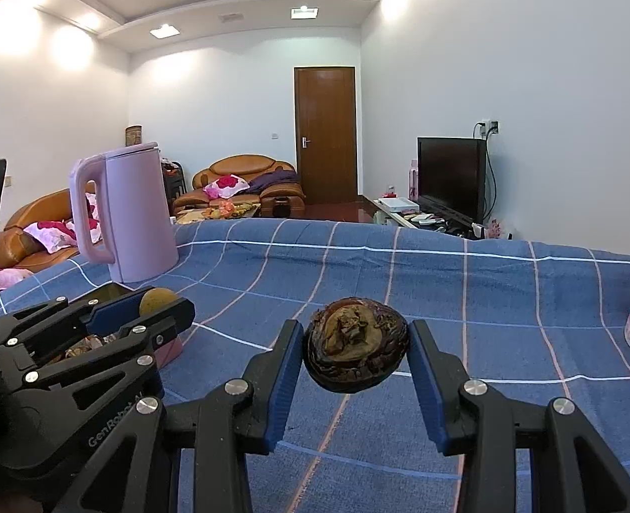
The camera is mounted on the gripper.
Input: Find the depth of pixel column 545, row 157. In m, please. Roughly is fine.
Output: Roughly 1.00 meters from the viewpoint.
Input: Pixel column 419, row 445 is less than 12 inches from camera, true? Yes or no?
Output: yes
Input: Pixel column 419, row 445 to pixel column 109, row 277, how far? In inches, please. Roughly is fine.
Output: Estimated: 21 inches.
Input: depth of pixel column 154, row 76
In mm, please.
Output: It's 3568 millimeters away.
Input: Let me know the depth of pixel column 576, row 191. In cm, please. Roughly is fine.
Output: Maybe 85 centimeters.
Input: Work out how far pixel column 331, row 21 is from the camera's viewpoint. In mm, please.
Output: I'd estimate 3446 millimeters.
